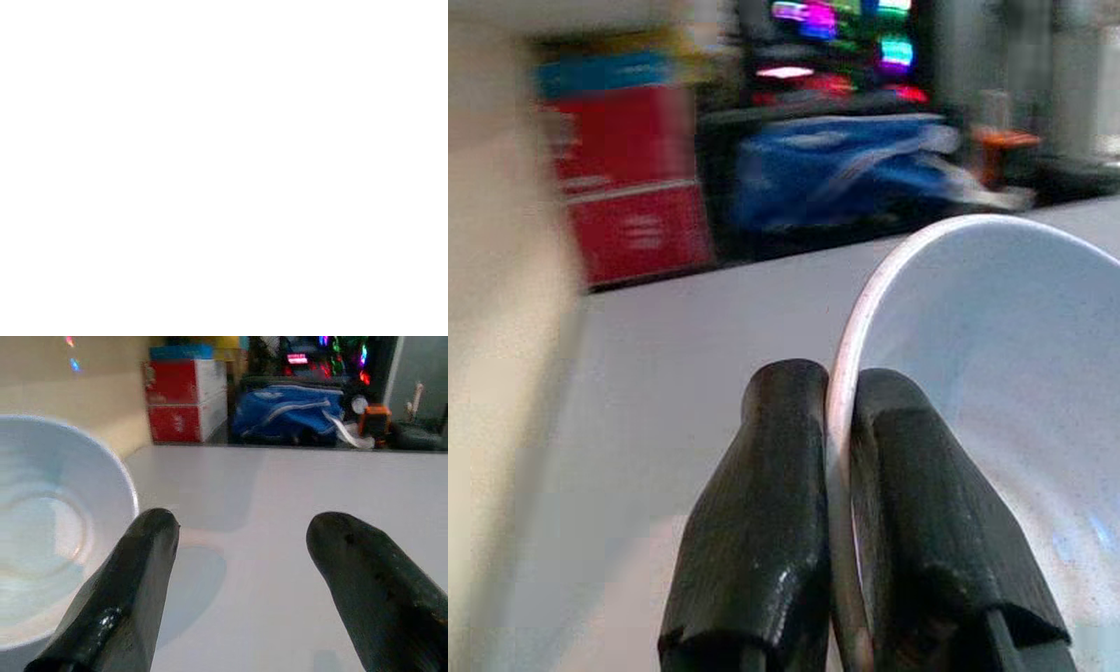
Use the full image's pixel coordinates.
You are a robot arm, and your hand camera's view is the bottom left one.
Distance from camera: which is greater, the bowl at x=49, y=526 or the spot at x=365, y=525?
the bowl at x=49, y=526
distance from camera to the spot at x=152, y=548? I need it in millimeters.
approximately 74 millimeters
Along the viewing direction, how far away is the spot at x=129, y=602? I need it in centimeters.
approximately 5.9 centimeters
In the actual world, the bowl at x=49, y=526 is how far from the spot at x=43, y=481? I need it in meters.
approximately 0.039 meters
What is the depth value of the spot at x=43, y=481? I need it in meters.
approximately 0.244 meters
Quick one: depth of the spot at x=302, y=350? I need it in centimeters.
approximately 111.8 centimeters
